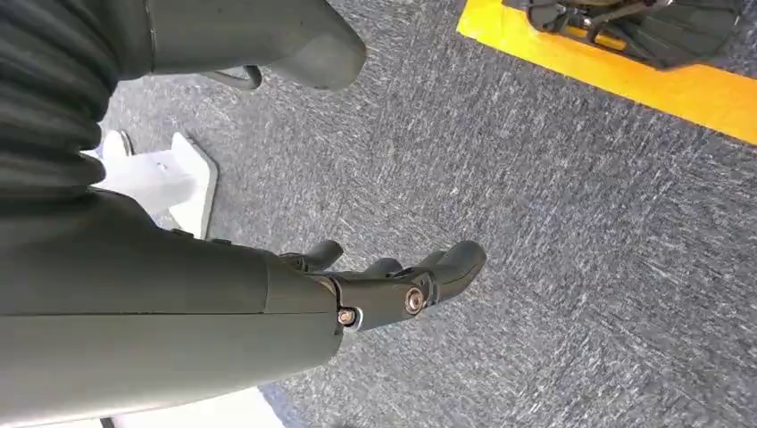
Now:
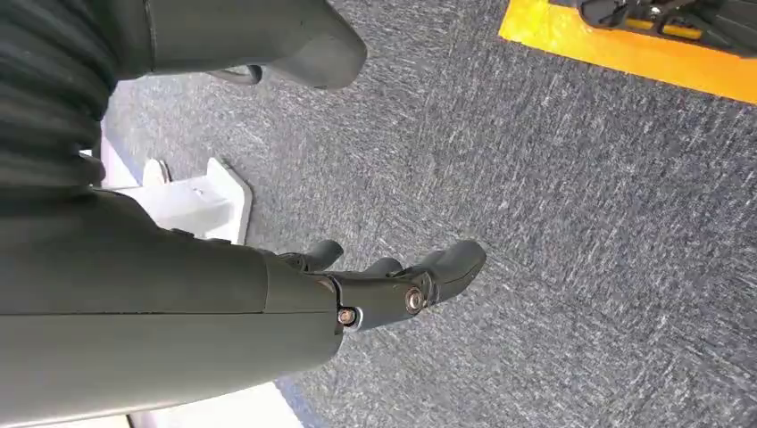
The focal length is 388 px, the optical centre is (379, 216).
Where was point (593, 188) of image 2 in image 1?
[532, 179]
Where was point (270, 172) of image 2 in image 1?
[236, 150]
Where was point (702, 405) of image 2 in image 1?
[610, 370]
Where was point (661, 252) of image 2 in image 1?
[585, 238]
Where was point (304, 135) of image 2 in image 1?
[271, 115]
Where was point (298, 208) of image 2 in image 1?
[263, 186]
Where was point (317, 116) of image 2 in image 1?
[284, 96]
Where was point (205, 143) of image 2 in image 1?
[170, 116]
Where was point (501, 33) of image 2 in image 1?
[459, 28]
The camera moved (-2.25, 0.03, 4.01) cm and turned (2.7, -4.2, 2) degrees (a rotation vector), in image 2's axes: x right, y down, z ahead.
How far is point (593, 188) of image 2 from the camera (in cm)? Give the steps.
Match in image 1: (532, 179)
Lens distortion: small
Without the rotation = (532, 179) rotated by (-2.7, 4.2, -2) degrees = (564, 191)
Disparity in x = 564 - 593 = -29 px
Pixels from centre = 564 - 379 = 185 px
Depth = (focal length · move right - pixels from centre · move ahead) / disparity = (388 · (-2.25) - 185 · 4.01) / (-29) = (-873 - 741.85) / (-29) = -1614.85 / (-29) = 55.7 cm
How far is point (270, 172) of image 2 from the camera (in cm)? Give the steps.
Match in image 1: (236, 150)
Lens distortion: small
Without the rotation = (236, 150) rotated by (-2.7, 4.2, -2) degrees = (267, 174)
Disparity in x = 267 - 270 = -3 px, too small to triangulate
Estimated depth ≈ 113.8 cm
